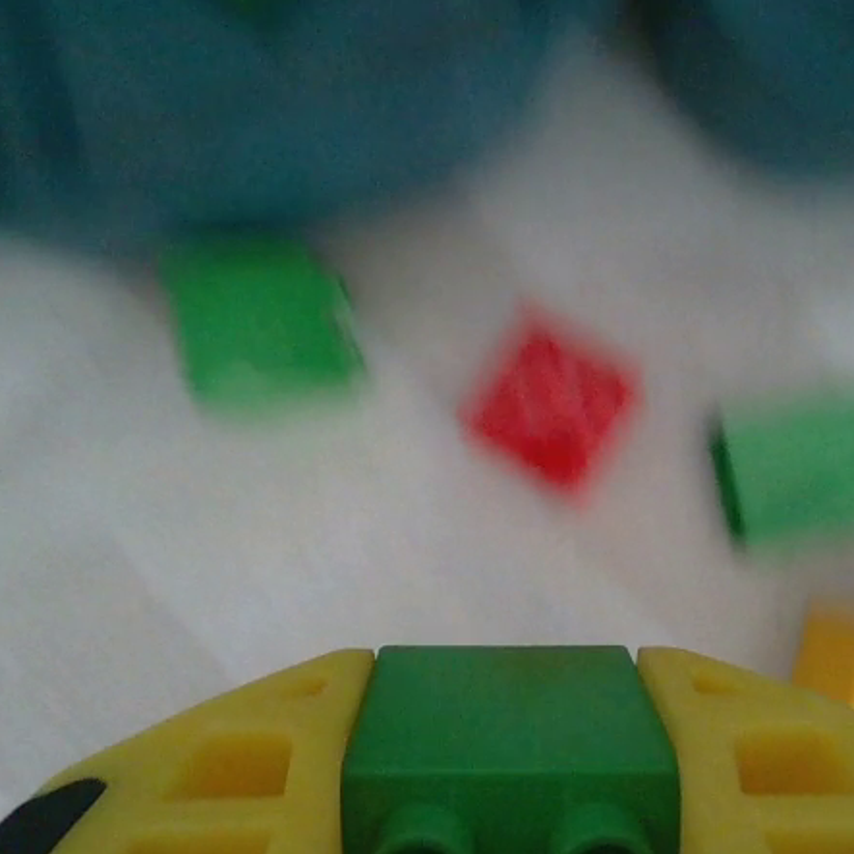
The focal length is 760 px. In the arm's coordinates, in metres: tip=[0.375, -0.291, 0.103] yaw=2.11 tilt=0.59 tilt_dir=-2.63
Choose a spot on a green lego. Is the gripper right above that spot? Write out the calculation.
Green lego: at (511, 744)
Where the gripper would land: (501, 607)
Gap right in the picture ≈ 0.000 m
Gap up in the picture ≈ 0.004 m
Picture right, in the arm's axes = (cos(yaw), sin(yaw)) = (cos(2.11), sin(2.11)) = (-0.513, 0.858)
Picture up, in the arm's axes = (-sin(yaw), cos(yaw)) = (-0.858, -0.513)
Move = gap right × picture right + gap up × picture up = 0.000 × (-0.513, 0.858) + 0.004 × (-0.858, -0.513) = (-0.003, -0.002) m
New position = tip + move = (0.375, -0.291) + (-0.003, -0.002) = (0.372, -0.293) m
Length of the move = √((-0.003)² + (-0.002)²) = 0.004 m
Lined up (within 0.02 m)? 0.004 < 0.02, so yes
